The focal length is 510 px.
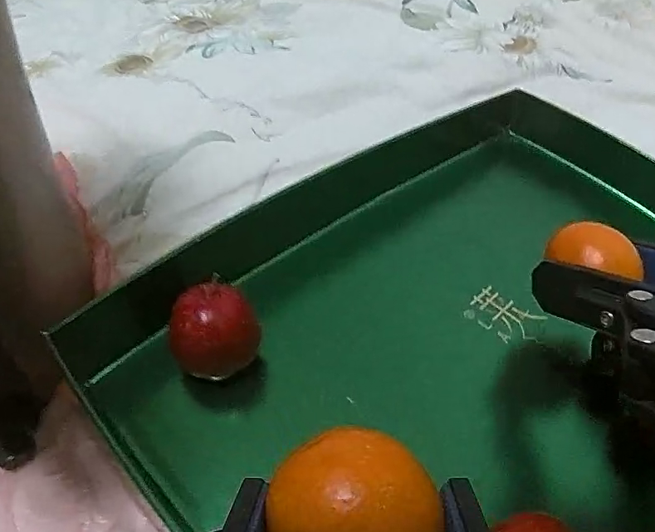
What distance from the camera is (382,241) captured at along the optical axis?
9.00 inches

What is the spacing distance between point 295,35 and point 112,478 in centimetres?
37.3

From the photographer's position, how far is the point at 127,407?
166 millimetres

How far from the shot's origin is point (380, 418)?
6.45 inches

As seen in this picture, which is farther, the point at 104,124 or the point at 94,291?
the point at 104,124

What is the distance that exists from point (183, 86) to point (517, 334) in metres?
0.269

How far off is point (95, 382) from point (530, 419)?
160 mm

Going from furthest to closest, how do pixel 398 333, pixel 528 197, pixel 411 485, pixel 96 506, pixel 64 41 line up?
pixel 64 41, pixel 528 197, pixel 398 333, pixel 96 506, pixel 411 485

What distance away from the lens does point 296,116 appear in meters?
0.297

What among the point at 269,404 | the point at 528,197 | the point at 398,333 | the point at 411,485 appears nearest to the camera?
the point at 411,485

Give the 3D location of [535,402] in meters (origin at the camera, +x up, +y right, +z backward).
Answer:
(-0.047, 0.075, -0.167)

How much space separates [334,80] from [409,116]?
67 millimetres

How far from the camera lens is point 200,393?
171 millimetres

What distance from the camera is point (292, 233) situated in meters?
0.221

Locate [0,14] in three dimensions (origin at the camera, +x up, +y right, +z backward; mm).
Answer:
(92, -110, -133)

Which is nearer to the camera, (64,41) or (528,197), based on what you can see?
(528,197)

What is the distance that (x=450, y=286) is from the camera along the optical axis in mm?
209

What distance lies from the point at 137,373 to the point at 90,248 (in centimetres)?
8.3

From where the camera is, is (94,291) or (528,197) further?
(528,197)

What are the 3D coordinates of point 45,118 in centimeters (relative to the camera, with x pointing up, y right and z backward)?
(11.5, -20.1, -31.8)

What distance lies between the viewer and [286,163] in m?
0.263

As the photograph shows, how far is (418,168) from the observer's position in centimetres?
26.5

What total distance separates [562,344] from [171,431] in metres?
0.151
